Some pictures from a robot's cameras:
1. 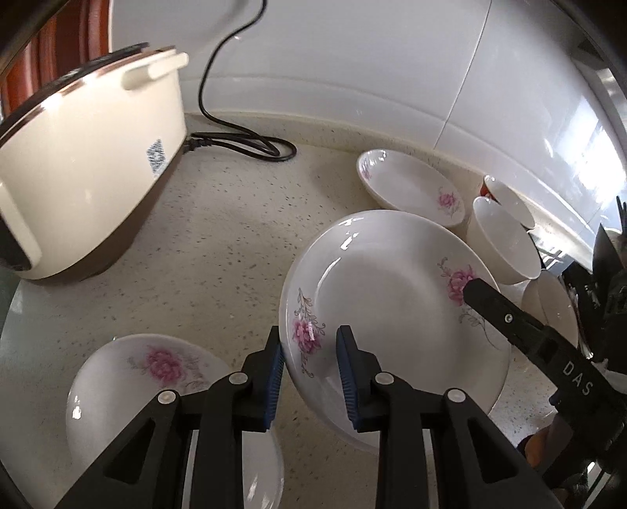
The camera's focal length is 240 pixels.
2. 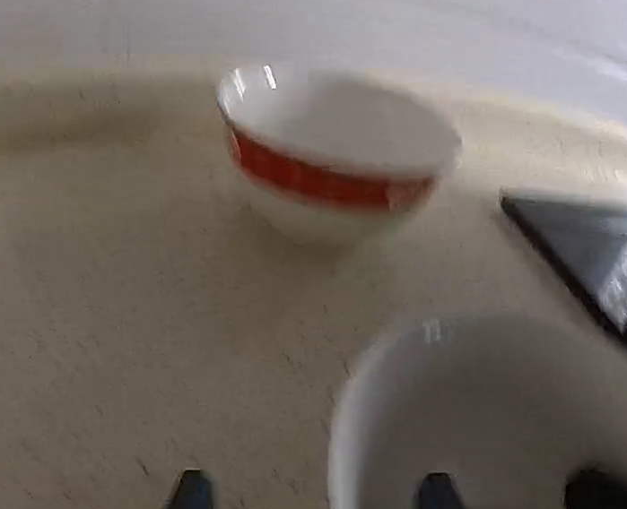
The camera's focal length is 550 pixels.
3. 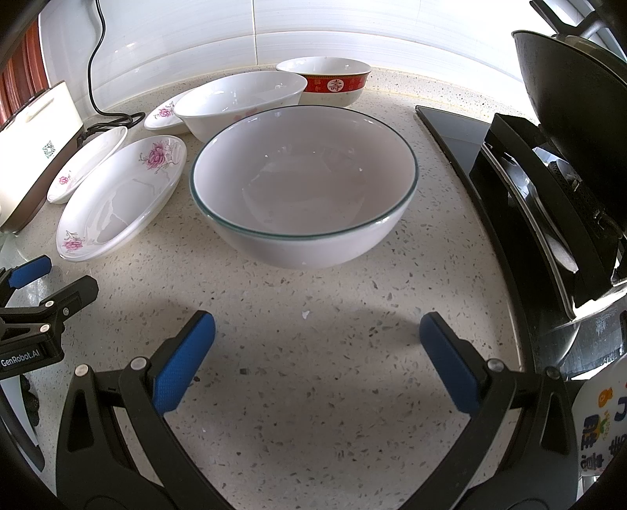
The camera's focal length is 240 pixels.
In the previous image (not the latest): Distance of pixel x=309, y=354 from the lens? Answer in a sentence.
I'd estimate 18.7cm.

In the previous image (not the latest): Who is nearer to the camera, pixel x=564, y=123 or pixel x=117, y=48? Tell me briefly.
pixel x=117, y=48

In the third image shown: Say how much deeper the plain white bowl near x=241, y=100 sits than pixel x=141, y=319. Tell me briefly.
Around 6.9cm, I think.

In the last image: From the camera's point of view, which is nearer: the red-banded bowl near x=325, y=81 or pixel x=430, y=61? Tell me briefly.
The red-banded bowl near x=325, y=81, by the look of it.

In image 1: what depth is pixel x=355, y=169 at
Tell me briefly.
Close to 28.9cm.

